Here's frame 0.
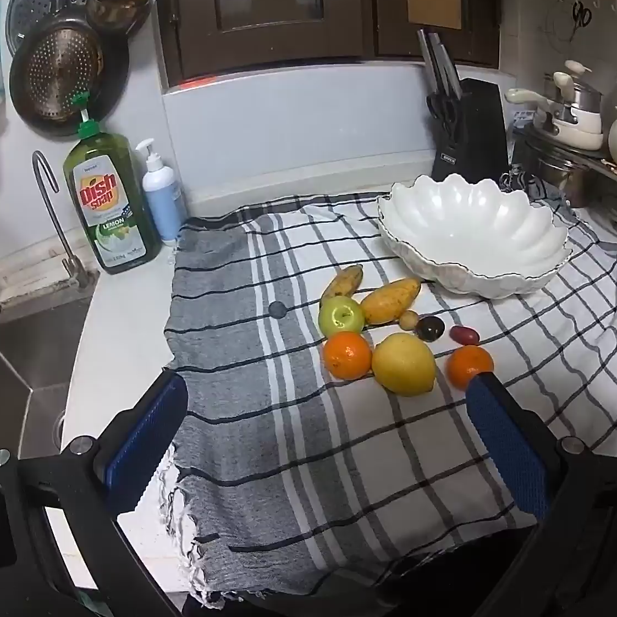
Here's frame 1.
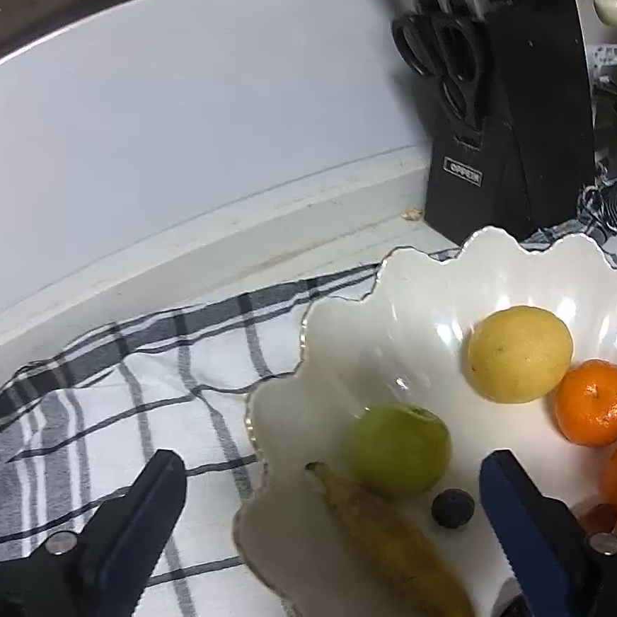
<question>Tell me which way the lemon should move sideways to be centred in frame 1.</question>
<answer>left</answer>
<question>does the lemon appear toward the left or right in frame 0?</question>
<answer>right</answer>
